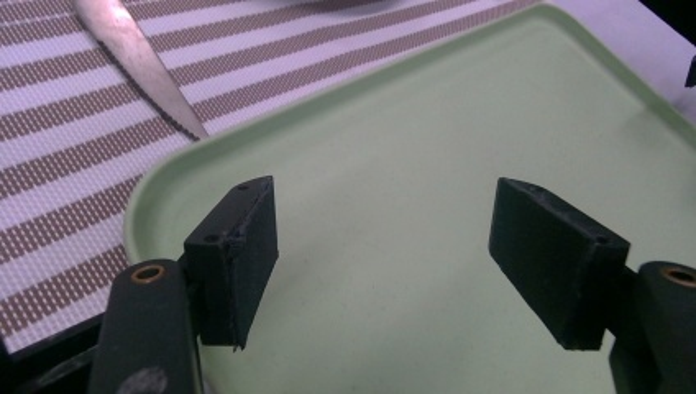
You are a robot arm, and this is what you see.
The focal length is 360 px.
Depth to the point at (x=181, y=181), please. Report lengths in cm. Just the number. 13.9
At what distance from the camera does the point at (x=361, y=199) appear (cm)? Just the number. 16.4
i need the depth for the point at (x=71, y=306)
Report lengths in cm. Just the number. 11.3
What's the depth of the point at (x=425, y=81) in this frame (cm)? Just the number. 21.9
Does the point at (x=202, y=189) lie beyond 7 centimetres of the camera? Yep
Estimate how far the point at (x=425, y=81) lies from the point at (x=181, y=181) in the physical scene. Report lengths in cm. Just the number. 15.4
